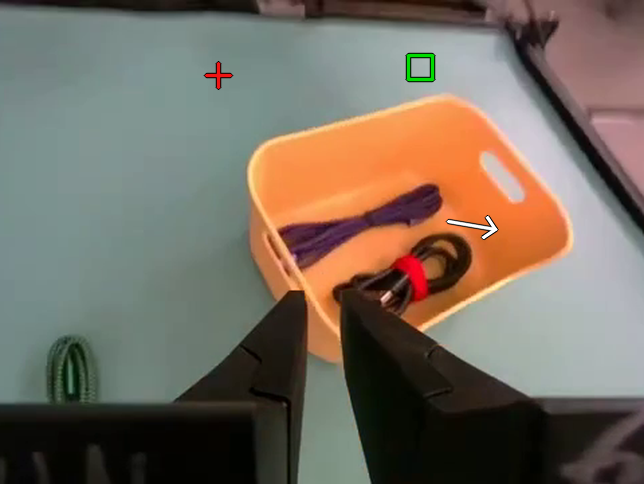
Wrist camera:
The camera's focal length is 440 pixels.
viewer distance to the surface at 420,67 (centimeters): 43.5
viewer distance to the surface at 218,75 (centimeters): 34.9
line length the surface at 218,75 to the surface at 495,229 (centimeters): 25.5
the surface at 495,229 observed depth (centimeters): 34.9
